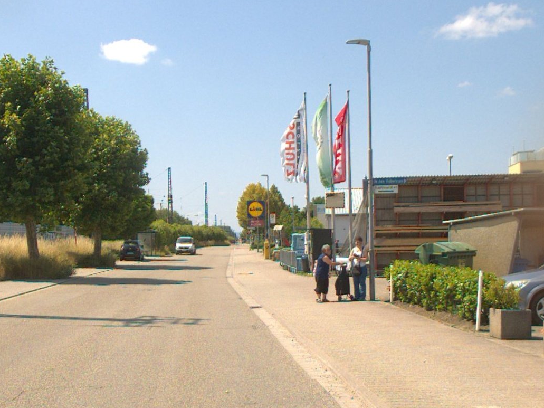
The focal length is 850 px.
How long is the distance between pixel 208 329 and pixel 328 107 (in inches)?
948

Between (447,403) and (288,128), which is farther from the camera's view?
(288,128)

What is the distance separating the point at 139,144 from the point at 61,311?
36.6 metres

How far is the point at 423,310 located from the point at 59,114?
855 inches

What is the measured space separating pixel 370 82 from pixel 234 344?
11.0 meters

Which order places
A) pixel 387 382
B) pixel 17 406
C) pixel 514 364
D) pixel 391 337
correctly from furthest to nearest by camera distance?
pixel 391 337, pixel 514 364, pixel 387 382, pixel 17 406

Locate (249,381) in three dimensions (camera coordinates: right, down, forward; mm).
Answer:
(-251, 1902, 9545)

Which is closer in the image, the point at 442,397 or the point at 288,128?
the point at 442,397

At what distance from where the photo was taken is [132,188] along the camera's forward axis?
5369cm

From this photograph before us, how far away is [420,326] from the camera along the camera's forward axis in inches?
615

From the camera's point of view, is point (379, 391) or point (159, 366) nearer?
point (379, 391)

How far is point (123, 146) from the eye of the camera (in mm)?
52209

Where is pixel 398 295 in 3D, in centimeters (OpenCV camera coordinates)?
(323, 226, 2220)

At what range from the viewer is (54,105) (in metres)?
35.6

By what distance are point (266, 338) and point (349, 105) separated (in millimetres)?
27365

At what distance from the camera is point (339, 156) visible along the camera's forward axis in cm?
4060

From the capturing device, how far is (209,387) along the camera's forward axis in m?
9.01

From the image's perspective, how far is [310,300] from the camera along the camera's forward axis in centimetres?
2298

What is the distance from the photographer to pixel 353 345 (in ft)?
41.7

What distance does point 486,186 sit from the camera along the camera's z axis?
55.3 metres

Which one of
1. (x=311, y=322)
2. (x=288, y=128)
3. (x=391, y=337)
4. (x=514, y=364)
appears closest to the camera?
(x=514, y=364)

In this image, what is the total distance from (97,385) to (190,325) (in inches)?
281

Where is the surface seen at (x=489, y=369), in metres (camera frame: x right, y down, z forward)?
(2.55, 1.86, 10.17)
